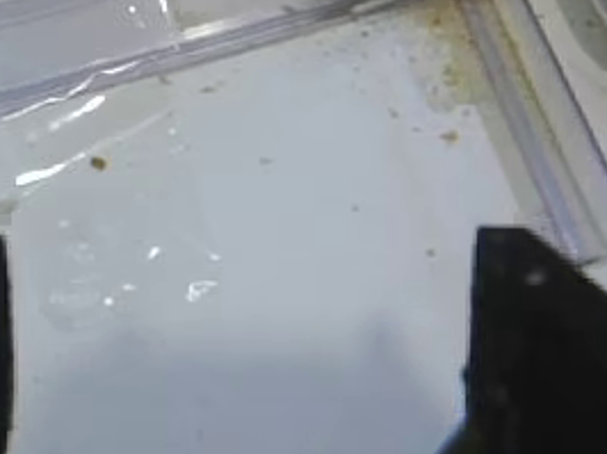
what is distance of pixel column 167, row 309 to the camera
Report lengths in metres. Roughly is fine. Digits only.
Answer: 0.28
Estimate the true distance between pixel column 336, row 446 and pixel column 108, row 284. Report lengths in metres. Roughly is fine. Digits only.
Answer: 0.07
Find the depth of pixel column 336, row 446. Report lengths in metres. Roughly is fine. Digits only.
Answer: 0.27
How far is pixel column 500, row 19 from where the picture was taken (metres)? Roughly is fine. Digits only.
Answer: 0.31
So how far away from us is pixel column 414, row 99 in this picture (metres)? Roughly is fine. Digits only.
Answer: 0.30
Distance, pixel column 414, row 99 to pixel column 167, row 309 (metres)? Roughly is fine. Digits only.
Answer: 0.09
